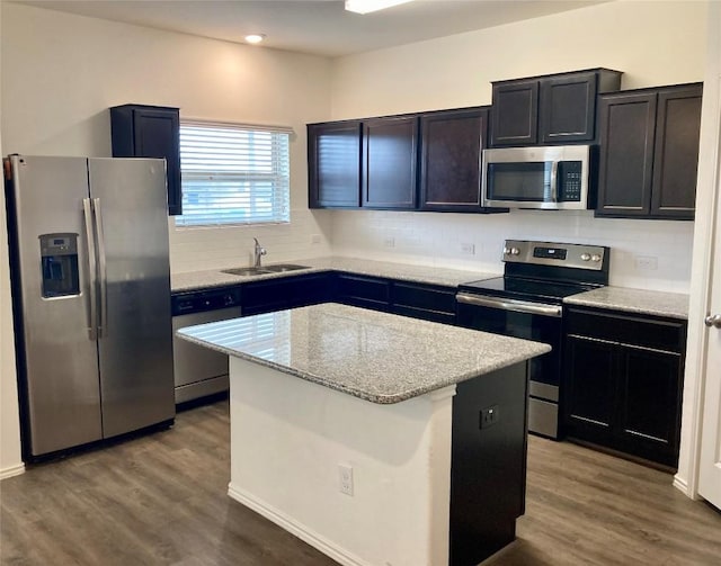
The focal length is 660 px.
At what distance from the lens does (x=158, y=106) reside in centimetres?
485

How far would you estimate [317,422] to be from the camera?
9.39ft

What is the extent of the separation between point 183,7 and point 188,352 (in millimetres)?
2340

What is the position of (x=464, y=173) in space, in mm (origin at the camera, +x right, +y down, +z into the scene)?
(767, -804, 4871)

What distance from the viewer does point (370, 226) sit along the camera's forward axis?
6.08 m

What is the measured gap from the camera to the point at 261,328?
10.6ft

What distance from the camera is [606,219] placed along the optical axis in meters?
4.43

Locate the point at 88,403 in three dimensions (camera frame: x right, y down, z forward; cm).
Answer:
(-164, 73, 399)

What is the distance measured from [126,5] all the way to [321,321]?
8.46 feet

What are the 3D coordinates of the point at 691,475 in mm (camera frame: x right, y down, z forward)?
(1692, 986, 3389)

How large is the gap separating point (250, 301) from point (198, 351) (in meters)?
0.55

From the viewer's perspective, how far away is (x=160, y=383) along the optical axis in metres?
4.35

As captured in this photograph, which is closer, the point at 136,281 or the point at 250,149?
the point at 136,281

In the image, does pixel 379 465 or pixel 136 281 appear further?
pixel 136 281

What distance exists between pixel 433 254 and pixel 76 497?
10.8ft

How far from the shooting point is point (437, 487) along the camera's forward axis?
2453 mm

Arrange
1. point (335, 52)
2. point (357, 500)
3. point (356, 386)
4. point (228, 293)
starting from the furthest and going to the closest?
point (335, 52) > point (228, 293) > point (357, 500) > point (356, 386)

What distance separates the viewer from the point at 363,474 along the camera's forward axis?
106 inches

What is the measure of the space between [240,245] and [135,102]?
1425mm

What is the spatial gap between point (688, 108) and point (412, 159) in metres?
2.08

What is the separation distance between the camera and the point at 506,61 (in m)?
4.91

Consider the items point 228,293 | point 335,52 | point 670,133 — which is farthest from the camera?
point 335,52
